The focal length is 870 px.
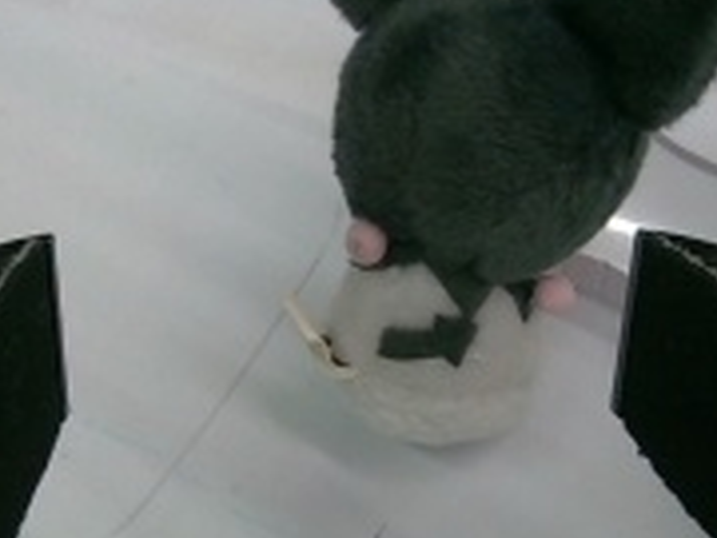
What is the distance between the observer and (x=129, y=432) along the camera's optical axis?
0.751ft

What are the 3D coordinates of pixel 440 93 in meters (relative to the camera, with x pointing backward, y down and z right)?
(-0.161, -0.032, 0.014)

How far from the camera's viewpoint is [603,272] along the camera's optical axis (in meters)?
0.232

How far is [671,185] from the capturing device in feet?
0.792

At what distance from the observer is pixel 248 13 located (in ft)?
1.059

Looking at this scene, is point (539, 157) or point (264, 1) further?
point (264, 1)

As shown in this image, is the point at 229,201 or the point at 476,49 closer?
the point at 476,49

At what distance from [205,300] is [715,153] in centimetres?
14.7

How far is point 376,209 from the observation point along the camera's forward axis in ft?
0.581

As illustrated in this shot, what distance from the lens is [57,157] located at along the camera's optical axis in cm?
29.2

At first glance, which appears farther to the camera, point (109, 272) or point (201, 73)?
point (201, 73)

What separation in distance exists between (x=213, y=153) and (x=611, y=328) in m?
0.135

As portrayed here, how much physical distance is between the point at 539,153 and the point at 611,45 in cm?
2.2

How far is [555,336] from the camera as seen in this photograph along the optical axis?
23.3 centimetres

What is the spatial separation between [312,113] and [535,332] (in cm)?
12.6

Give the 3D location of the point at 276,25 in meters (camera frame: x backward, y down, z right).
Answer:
(-0.317, -0.090, -0.031)

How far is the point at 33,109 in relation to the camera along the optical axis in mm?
308

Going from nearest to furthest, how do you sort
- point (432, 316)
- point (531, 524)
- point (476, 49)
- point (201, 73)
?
point (476, 49) < point (432, 316) < point (531, 524) < point (201, 73)

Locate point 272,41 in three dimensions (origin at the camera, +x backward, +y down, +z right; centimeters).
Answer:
(-31.3, -8.3, -3.2)

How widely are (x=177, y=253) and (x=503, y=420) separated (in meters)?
0.113

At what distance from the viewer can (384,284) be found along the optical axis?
0.185m

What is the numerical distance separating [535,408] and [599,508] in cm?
2.8

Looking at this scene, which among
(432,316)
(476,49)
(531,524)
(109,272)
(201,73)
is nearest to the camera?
(476,49)
